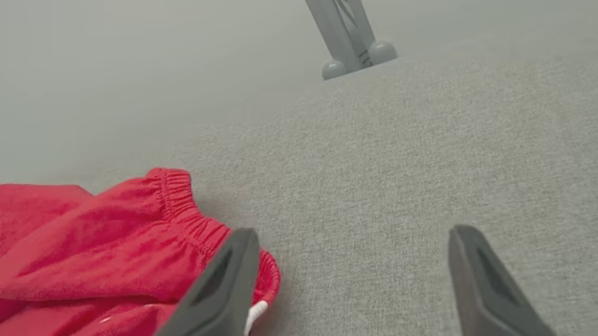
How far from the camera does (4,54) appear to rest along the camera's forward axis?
0.775m

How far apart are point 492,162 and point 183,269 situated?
165 millimetres

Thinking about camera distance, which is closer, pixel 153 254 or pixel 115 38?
pixel 153 254

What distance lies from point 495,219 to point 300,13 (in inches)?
20.60

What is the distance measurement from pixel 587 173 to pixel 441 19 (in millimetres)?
491

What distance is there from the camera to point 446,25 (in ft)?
2.140

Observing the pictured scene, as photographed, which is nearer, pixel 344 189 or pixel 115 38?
pixel 344 189

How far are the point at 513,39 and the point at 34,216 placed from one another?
34.5cm

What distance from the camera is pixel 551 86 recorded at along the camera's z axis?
271 millimetres

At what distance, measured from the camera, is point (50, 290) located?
0.765ft

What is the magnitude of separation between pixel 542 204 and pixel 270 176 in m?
0.172

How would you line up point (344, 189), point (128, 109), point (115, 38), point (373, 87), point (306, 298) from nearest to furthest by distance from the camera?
point (306, 298) → point (344, 189) → point (373, 87) → point (115, 38) → point (128, 109)

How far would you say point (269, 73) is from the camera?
0.743 m

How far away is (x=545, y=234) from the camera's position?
0.646 ft

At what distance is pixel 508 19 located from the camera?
0.628 meters

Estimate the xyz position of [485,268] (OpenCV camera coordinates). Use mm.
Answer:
(37, 20, 91)

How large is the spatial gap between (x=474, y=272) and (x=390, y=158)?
0.195 meters

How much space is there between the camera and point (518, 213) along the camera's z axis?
0.211 meters

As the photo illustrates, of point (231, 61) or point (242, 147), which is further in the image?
point (231, 61)

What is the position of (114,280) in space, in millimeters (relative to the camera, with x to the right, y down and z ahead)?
(-85, 53, 230)

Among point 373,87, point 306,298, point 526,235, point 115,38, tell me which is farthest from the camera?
point 115,38

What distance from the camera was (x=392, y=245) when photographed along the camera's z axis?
0.229m

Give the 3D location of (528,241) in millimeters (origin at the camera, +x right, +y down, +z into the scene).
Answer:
(100, 32, 198)
